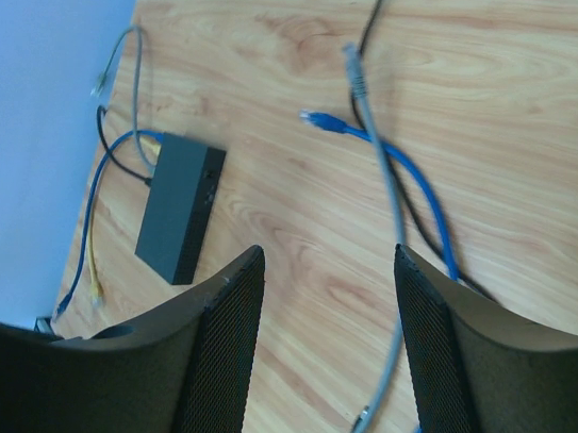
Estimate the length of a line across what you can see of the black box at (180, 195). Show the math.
Physical size ≈ 15.7 cm
Edges: (160, 275), (195, 141)
Size in the image = √((195 − 160)² + (275 − 141)²) = 138 px
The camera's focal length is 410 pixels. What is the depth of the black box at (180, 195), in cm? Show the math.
Depth = focal length × physical size / size in the image = 410 × 15.7 / 138 = 46.6 cm
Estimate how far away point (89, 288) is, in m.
0.642
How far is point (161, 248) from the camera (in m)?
0.472
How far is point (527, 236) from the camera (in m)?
0.251
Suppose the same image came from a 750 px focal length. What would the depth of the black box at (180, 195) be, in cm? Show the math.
Depth = focal length × physical size / size in the image = 750 × 15.7 / 138 = 85.3 cm
